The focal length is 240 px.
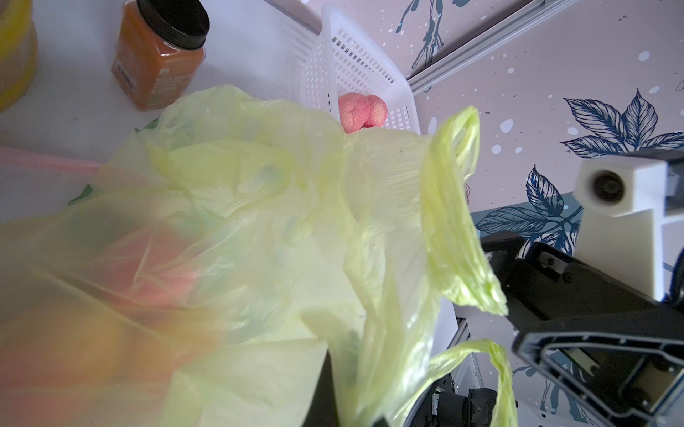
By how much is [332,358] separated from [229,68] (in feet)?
1.159

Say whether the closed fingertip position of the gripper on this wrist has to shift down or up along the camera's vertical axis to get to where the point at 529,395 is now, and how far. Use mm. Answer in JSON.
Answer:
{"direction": "down", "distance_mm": 438}

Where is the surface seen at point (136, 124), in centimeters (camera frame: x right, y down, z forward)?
(-19.1, -7.4, 22.6)

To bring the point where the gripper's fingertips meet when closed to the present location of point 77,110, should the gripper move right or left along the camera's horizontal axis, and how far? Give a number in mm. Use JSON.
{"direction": "left", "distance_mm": 217}

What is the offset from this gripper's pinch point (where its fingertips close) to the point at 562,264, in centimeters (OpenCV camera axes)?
(17.5, -0.9, 9.4)

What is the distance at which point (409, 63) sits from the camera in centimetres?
73.9

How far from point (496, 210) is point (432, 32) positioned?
494 millimetres

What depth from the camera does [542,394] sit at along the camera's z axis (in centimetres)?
64.8

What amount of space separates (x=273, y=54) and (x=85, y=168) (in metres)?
0.290

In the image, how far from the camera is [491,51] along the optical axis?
668 millimetres

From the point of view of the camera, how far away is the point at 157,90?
0.210 m

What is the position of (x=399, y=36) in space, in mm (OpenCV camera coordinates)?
(154, -422, 626)

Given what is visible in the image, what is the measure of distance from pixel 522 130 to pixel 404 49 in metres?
0.379

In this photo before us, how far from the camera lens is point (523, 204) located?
2.123 feet

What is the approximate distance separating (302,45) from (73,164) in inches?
14.94

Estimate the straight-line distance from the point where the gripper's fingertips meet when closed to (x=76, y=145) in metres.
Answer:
0.254

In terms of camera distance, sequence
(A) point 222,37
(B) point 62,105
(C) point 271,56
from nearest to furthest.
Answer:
(B) point 62,105
(A) point 222,37
(C) point 271,56

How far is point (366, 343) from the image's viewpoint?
86mm

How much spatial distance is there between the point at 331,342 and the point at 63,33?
0.316 meters

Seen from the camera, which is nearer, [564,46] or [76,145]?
[76,145]

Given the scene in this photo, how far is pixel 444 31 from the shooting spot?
658mm

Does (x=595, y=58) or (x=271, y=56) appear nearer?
(x=271, y=56)

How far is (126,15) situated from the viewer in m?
0.168

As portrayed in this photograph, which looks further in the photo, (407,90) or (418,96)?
(418,96)

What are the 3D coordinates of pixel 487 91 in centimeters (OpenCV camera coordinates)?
(41.7, -31.1, 68.2)

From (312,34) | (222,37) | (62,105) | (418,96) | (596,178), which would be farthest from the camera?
(418,96)

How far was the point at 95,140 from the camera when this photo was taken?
202 millimetres
